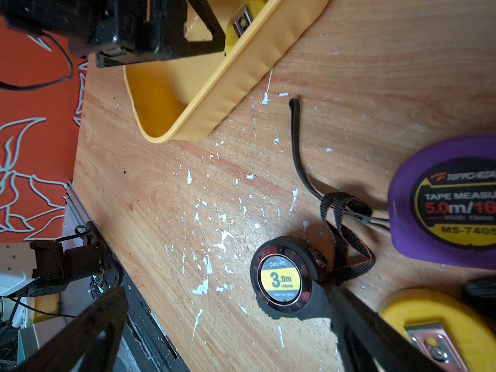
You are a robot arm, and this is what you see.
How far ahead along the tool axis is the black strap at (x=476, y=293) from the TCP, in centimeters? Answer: 2.2 centimeters
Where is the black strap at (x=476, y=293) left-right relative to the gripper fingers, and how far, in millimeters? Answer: 145 millimeters right
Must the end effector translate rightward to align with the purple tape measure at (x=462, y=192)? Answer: Yes
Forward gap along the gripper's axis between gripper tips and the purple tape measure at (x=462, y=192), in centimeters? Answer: 3.2 centimeters
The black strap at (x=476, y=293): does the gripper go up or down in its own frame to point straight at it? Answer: Down
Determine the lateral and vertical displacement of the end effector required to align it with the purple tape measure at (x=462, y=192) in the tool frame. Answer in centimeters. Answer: 11.9 centimeters right; 3.5 centimeters up
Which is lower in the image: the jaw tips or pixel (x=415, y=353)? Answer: Pixel (x=415, y=353)
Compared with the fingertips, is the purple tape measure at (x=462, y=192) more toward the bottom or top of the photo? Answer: Top
